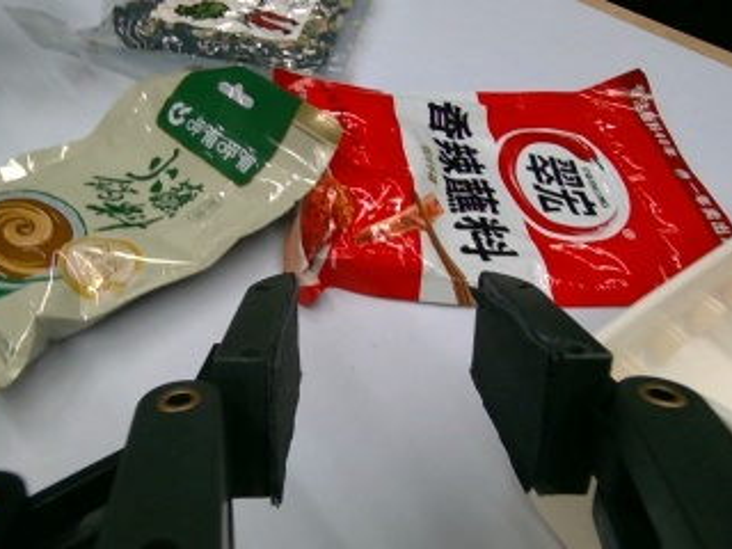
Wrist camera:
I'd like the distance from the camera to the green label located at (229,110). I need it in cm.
It's about 24 cm away.

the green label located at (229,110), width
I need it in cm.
I'd estimate 5 cm.

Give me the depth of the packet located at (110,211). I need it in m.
I'd estimate 0.21 m.

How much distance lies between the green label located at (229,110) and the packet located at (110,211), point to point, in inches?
Just about 3 in.

